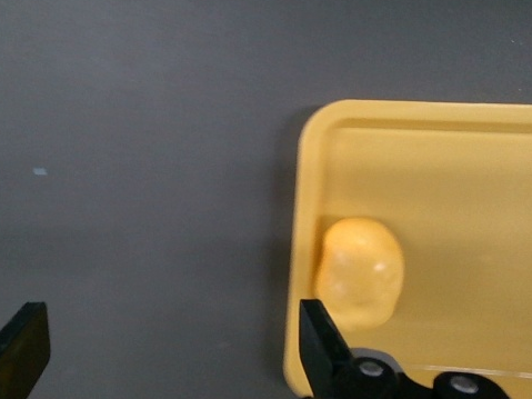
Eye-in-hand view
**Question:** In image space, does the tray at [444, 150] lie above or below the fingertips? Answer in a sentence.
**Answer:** The tray at [444, 150] appears above the fingertips in the picture.

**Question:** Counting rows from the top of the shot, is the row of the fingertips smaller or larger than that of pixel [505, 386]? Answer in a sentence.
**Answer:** The row number is smaller for the fingertips.

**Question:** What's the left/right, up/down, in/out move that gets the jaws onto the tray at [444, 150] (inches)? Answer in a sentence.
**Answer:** Your fingertips get to the tray if you move the hand 8.3 inches right, 2.3 inches up and 7.7 inches forward.

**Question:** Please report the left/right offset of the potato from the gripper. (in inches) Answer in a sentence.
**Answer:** In the left-right direction, the potato is displaced from the claw by 5.1 inches right.

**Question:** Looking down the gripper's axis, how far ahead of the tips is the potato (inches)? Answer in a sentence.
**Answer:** Along the tool axis, the potato sits beyond the tool tip by 6.2 inches.

